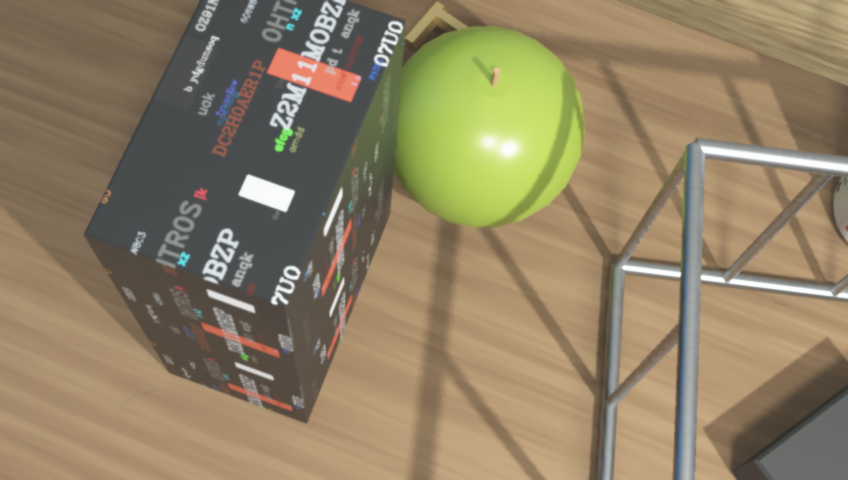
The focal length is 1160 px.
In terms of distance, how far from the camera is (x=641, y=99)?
0.526m

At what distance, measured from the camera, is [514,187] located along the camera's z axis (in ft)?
1.460

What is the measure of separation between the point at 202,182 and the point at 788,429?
0.889 feet

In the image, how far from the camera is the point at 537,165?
1.454 ft

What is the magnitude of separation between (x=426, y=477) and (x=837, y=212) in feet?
0.693

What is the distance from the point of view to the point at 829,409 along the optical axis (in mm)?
449

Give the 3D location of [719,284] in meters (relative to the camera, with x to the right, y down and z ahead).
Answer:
(0.125, 0.019, 0.491)

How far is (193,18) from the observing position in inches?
13.56

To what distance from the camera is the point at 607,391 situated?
18.52 inches

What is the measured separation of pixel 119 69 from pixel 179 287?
0.211 metres

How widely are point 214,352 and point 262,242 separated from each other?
3.67 inches

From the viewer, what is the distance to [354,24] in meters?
0.347

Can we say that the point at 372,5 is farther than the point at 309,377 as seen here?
Yes

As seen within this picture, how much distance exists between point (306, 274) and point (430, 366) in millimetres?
155

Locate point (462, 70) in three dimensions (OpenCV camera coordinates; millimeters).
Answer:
(15, -64, 442)

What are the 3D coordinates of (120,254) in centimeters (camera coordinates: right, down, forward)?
(-8.5, 0.4, 32.5)

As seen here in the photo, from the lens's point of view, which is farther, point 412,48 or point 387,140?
point 412,48

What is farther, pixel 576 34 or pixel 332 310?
pixel 576 34

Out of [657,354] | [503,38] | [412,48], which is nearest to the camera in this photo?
[657,354]

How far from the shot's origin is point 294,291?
32.2 centimetres

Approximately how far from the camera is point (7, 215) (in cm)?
48.9

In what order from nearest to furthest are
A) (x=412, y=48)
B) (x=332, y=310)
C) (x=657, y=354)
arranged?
(x=657, y=354) < (x=332, y=310) < (x=412, y=48)

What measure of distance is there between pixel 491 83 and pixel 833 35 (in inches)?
44.69
